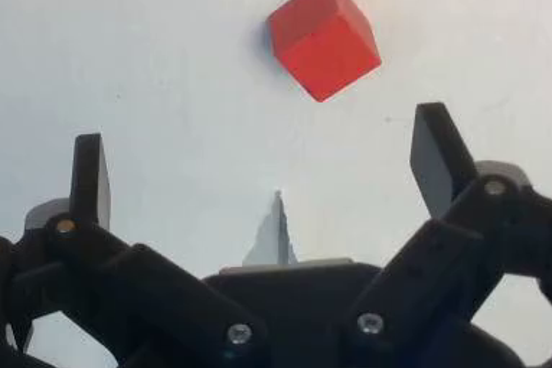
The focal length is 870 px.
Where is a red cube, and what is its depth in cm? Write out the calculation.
Location: (325, 45)
Edge pixels: (285, 67), (361, 12)
Apparent size = sqrt((361 - 285)**2 + (67 - 12)**2) = 94 px
Physical size ~ 6.1 cm
Depth = focal length * physical size / apparent size = 870 * 6.1 / 94 = 56.5 cm
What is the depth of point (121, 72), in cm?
62.3
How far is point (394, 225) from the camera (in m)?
0.729
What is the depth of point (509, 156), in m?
0.676
